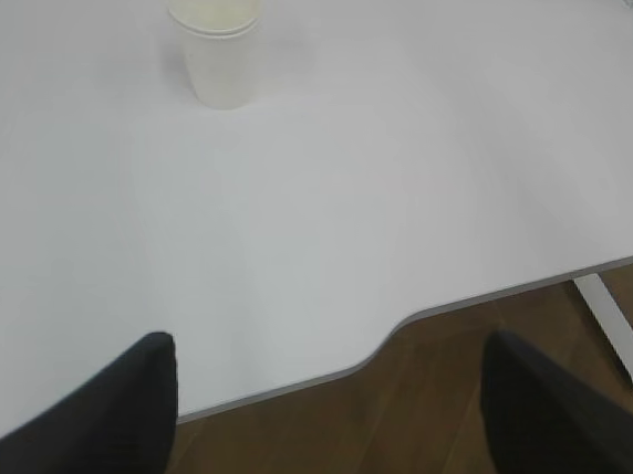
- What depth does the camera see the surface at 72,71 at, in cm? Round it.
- 48 centimetres
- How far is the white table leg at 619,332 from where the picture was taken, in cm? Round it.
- 115 centimetres
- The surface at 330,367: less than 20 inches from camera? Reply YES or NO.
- YES
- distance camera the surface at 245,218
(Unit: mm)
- 414 millimetres
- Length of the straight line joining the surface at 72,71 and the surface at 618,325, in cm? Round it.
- 114 centimetres
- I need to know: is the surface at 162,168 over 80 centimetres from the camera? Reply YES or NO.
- NO
